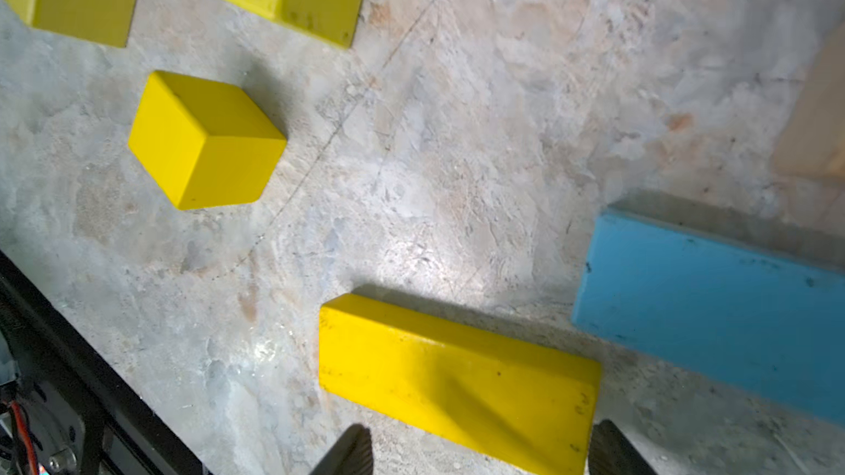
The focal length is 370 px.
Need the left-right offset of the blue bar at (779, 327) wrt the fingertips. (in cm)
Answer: Looks like 6 cm right.
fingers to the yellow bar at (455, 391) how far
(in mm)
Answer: Close to 15 mm.
